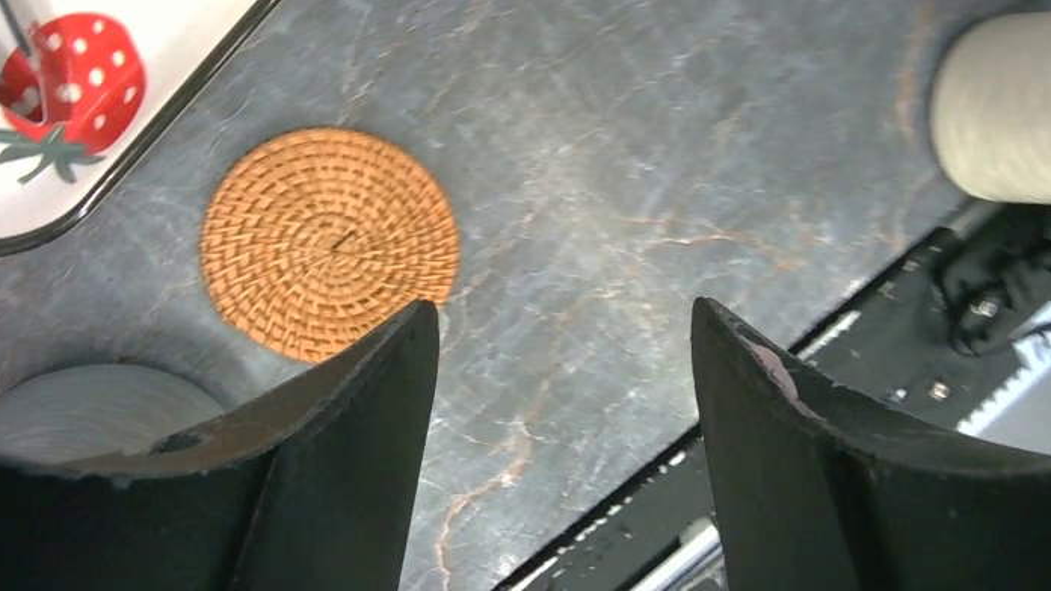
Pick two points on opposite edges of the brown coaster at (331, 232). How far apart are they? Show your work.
Real size: about 9.9 cm
Opposite edges: (209, 293), (436, 182)
Size in pixels = sqrt((436 - 209)^2 + (293 - 182)^2) = 253 px
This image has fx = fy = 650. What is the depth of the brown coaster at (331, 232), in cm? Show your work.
Distance from the camera = focal length * real size / size in pixels = 650 * 9.9 / 253 = 25.4 cm
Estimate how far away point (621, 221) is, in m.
0.308
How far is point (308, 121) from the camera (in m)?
0.260
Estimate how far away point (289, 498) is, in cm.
6.9
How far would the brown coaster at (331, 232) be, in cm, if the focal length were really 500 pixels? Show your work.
Distance from the camera = focal length * real size / size in pixels = 500 * 9.9 / 253 = 19.6 cm
